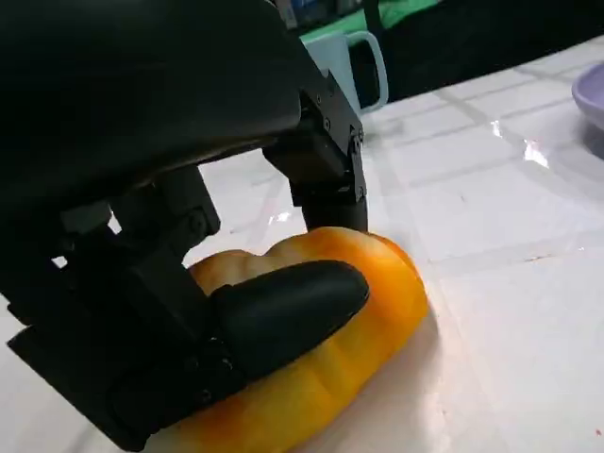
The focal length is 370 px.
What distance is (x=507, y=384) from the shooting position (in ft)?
0.395

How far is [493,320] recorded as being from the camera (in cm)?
14.5

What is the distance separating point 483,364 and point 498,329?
18mm

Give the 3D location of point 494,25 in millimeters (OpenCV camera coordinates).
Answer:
(329, -356, 642)

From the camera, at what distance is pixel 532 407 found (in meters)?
0.111

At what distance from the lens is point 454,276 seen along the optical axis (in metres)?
0.175

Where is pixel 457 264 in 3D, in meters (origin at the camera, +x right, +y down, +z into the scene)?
(0.074, 0.018, 0.182)

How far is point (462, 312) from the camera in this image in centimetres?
15.4

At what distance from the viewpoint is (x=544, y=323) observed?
135 millimetres

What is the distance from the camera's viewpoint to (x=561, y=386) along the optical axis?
0.114 m

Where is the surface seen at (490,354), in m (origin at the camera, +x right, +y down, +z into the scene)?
(0.066, 0.046, 0.132)

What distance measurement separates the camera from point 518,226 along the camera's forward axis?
0.192 m

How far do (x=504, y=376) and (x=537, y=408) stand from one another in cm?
1.4

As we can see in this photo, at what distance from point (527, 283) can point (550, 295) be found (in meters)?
0.011

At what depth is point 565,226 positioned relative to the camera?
179 millimetres

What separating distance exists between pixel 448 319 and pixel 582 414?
5.5 cm
